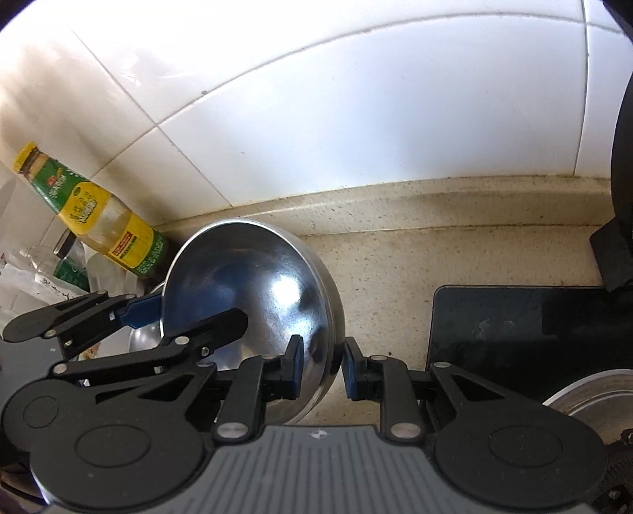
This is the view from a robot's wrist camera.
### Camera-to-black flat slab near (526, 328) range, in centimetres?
About 15.5 cm

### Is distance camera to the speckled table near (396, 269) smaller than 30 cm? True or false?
True

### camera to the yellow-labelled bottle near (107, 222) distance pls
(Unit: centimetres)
About 25.8 cm

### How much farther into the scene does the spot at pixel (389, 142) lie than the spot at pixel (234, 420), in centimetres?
About 12.5 cm

